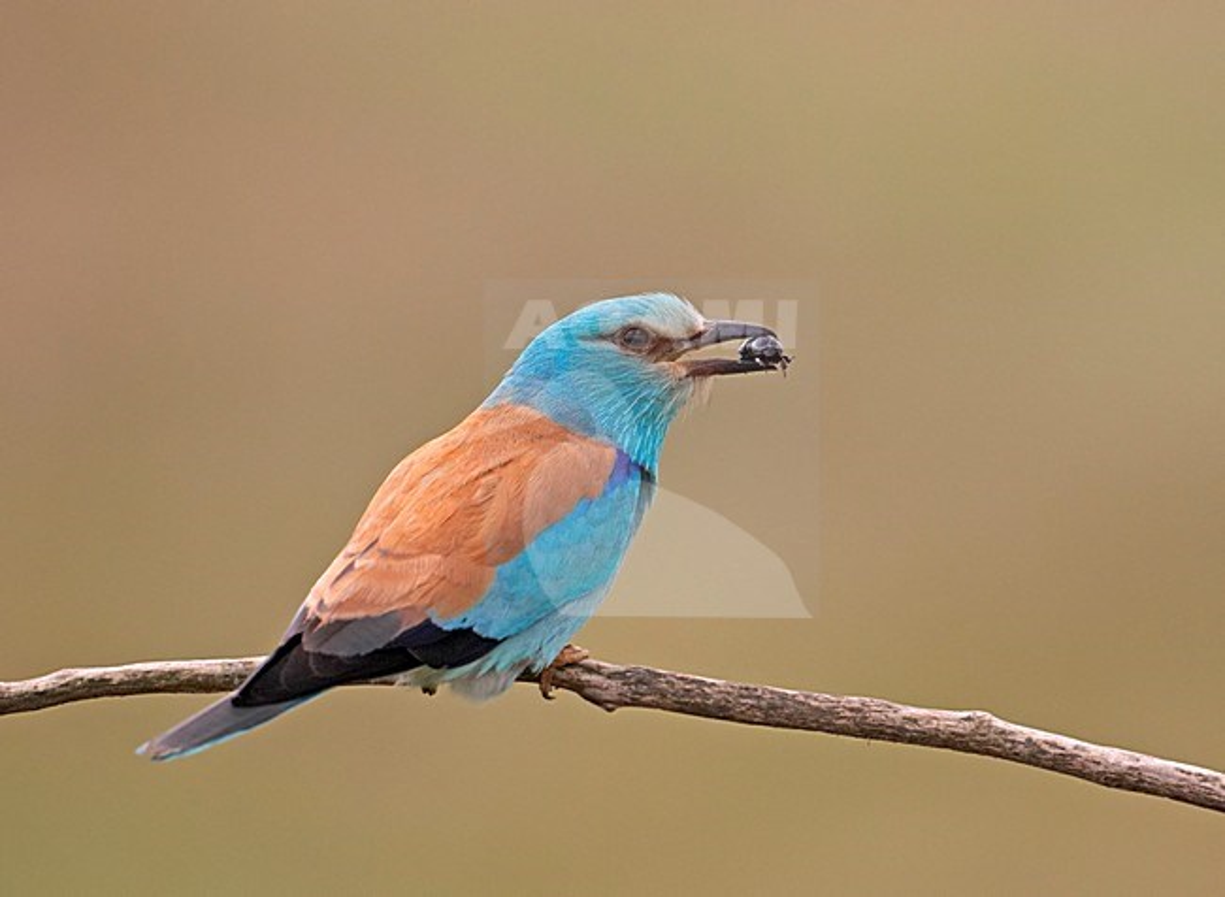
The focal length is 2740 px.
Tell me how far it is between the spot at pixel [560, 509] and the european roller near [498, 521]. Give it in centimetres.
Roughly 3.2 cm.
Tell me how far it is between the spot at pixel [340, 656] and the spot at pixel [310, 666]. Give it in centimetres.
Roughly 1.5 cm.
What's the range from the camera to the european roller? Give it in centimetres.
About 107.1 cm.
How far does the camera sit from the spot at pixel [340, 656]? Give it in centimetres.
Somewhere near 99.0 cm.
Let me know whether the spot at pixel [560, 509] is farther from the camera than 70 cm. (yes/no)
yes
